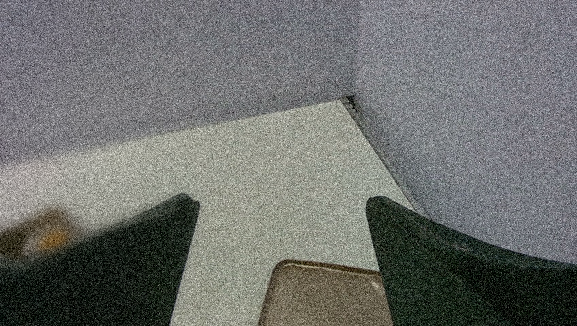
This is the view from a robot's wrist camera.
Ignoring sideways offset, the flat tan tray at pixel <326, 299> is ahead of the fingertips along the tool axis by 0.034 m.
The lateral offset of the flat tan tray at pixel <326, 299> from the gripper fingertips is 0.059 m right.
